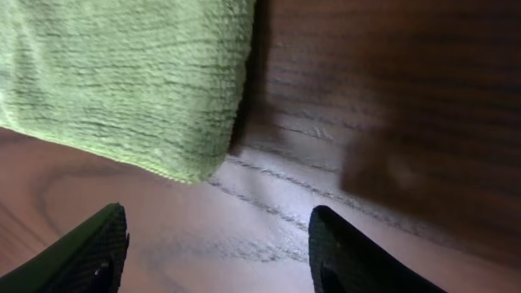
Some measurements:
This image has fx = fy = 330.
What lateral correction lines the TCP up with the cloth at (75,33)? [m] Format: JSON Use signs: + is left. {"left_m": 0.066}
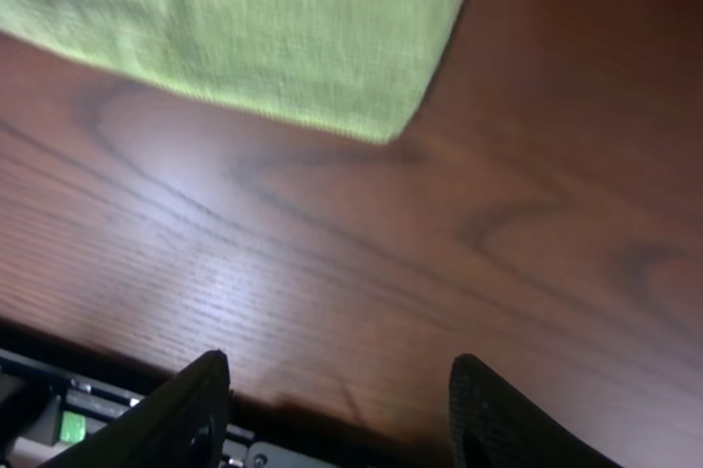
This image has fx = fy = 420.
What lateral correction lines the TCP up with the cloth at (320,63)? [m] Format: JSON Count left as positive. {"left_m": 0.011}
